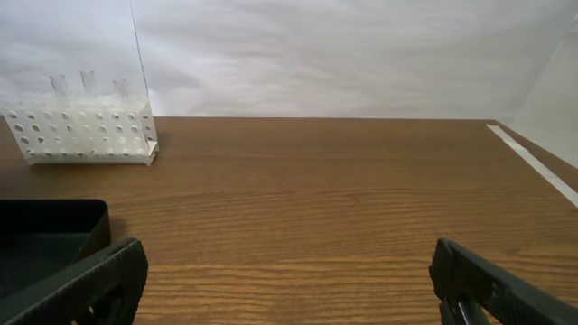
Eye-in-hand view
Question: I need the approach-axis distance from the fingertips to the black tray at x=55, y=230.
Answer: 14.4 centimeters.

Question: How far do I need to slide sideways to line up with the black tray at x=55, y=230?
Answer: 26.8 centimeters to the left.

